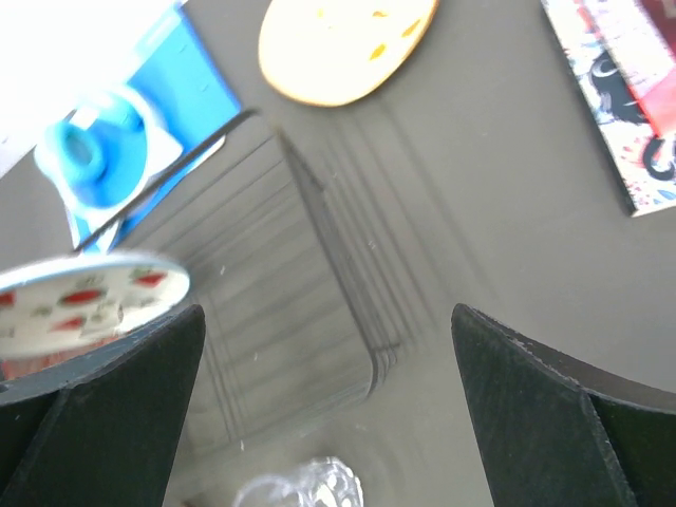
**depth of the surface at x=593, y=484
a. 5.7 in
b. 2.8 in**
b

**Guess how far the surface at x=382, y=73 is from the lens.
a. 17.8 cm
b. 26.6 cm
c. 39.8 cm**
c

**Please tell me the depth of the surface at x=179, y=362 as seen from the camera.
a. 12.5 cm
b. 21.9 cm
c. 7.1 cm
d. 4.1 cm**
a

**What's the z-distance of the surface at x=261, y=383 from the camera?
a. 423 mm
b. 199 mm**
a

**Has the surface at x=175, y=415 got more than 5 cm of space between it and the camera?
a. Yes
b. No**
a

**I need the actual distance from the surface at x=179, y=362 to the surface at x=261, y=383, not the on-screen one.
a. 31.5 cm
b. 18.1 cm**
a

